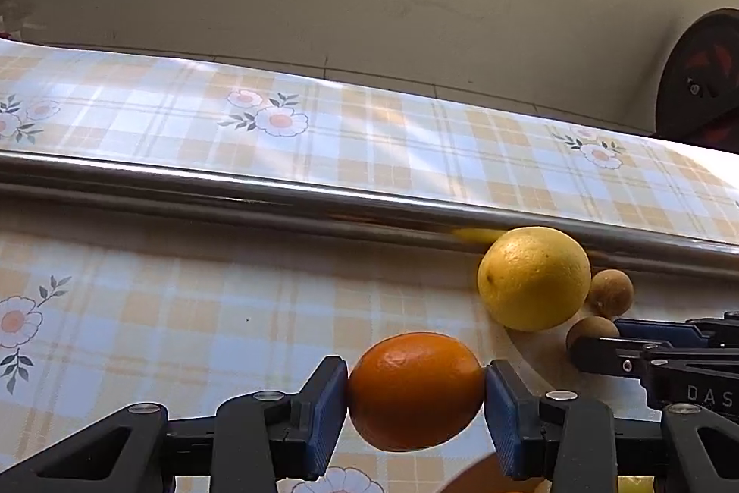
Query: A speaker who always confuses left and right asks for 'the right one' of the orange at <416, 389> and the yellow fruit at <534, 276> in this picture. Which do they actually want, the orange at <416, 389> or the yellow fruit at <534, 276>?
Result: The orange.
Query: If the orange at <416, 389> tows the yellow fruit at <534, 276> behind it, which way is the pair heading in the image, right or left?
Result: Left.
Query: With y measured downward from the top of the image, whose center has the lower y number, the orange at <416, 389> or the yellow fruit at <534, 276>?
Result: The yellow fruit.
